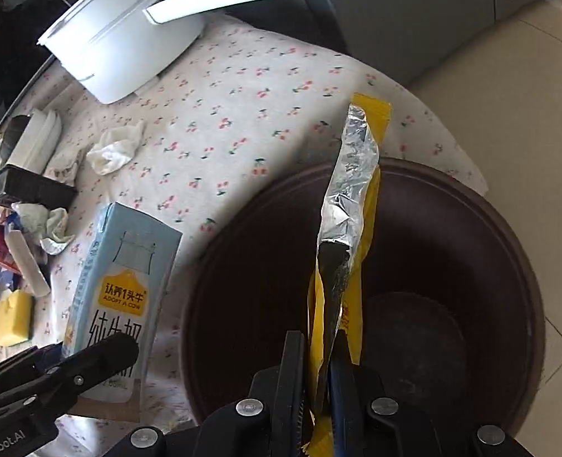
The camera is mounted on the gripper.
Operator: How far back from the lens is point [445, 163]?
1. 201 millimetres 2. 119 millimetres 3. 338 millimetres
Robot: 3
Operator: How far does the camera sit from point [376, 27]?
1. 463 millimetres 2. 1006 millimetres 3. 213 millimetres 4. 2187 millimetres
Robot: 1
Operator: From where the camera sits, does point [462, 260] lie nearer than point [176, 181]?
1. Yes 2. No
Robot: 1
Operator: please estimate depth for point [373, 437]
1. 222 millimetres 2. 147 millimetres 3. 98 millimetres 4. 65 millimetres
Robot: 4
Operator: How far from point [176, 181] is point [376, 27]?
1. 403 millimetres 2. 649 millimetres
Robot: 1
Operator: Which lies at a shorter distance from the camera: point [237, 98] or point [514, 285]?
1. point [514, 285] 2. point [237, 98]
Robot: 1
